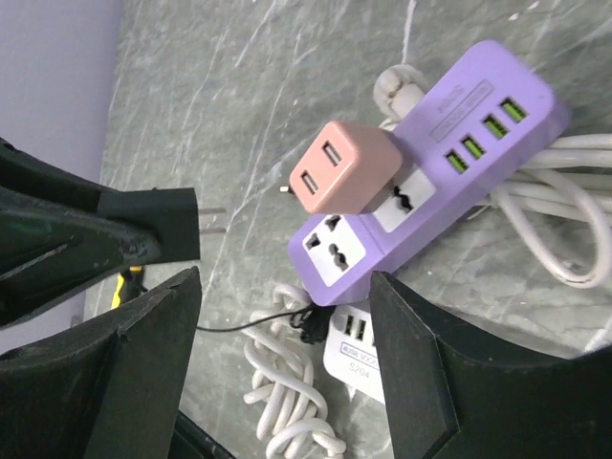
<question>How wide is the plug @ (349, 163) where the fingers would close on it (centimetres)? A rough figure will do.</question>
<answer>5</answer>
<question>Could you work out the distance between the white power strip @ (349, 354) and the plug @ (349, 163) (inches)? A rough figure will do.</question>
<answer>6</answer>
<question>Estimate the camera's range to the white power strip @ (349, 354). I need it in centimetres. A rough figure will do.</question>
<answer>26</answer>
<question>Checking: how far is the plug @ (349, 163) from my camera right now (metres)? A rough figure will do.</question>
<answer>0.17</answer>
